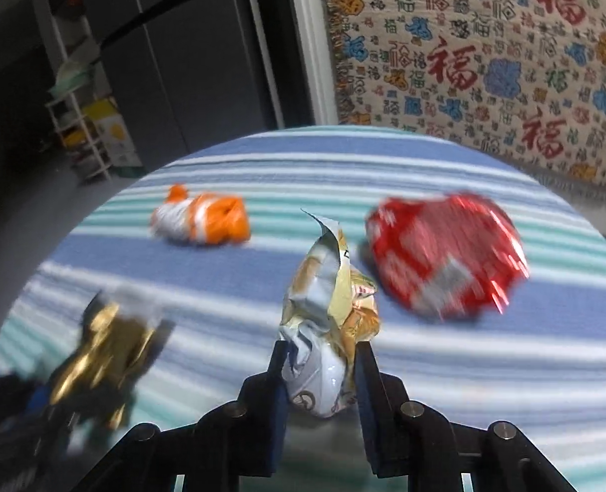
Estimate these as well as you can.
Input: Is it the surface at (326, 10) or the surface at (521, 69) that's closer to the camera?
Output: the surface at (521, 69)
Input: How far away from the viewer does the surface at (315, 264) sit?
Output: 12.6 centimetres
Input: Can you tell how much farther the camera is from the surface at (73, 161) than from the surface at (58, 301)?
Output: 133.3 centimetres
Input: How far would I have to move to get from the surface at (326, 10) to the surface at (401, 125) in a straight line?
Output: 36.6 centimetres
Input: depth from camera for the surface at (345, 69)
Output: 69.5 centimetres
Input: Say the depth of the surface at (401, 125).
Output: 74.0 centimetres
